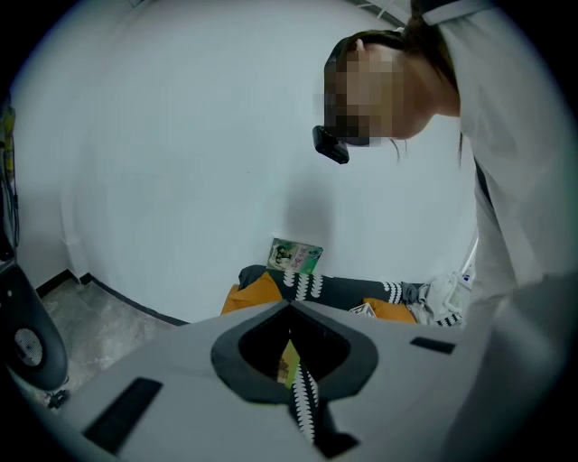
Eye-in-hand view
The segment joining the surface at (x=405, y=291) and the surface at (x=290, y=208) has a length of 92.5 centimetres.
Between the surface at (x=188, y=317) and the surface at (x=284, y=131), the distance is 106.1 centimetres.
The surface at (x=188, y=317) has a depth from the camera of 62.0 centimetres.
